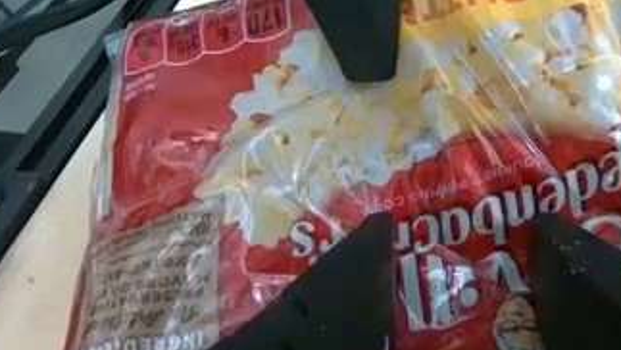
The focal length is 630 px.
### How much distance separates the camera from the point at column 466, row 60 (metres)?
0.109 metres

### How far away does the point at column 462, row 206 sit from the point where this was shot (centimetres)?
10.4 centimetres

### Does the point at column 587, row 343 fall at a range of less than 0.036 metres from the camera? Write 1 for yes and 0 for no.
0

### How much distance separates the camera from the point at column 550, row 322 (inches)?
3.6 inches

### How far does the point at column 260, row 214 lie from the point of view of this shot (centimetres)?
12.1 centimetres

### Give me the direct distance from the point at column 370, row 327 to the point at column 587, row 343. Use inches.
1.1 inches

